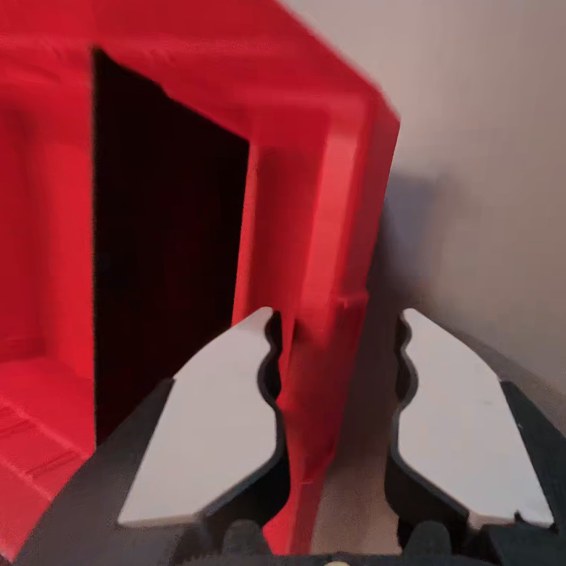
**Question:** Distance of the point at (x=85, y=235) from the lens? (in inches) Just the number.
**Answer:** 11.0

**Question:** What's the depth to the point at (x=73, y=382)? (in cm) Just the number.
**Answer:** 30.5

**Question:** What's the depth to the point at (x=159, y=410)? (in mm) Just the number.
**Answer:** 84

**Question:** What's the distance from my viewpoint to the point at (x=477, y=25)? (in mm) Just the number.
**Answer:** 138

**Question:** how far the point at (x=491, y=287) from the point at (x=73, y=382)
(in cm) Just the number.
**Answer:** 30.9

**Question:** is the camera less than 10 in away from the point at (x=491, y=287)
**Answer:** yes

